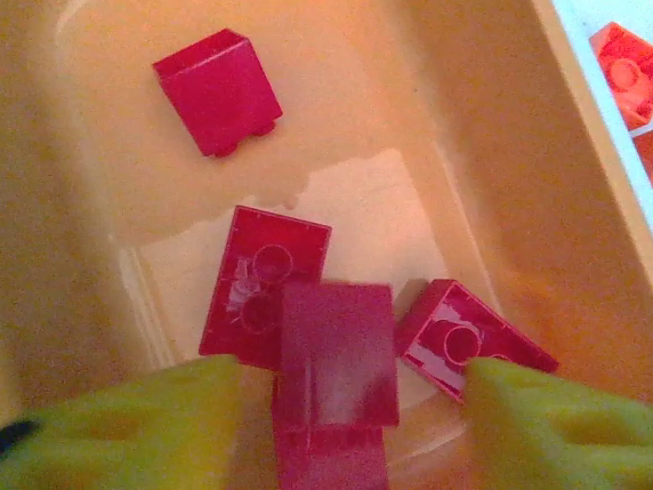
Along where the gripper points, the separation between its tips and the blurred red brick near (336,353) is 0.8 in.
